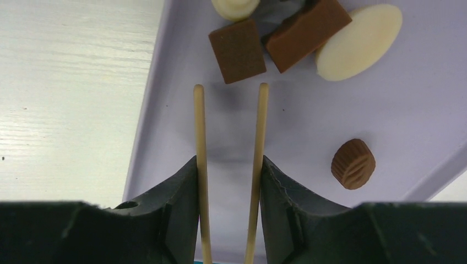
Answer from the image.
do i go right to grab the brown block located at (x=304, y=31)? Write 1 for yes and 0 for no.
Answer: 1
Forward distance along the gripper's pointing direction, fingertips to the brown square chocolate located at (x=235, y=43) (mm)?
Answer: 15mm
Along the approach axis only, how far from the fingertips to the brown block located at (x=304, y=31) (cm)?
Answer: 1.7cm
